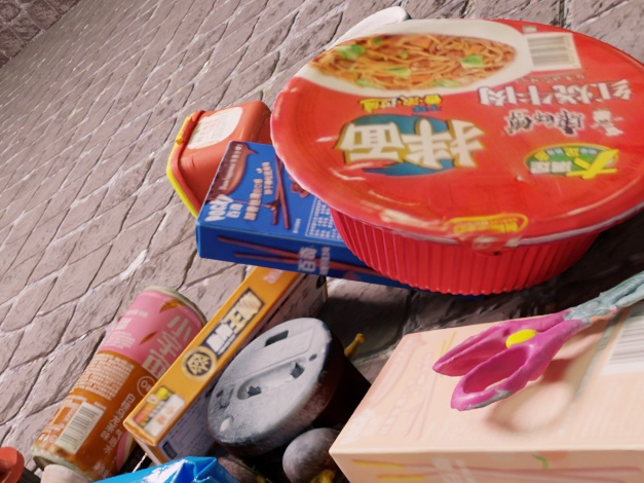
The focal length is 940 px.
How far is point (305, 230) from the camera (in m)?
0.512
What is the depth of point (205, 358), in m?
0.543
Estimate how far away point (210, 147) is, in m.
0.752
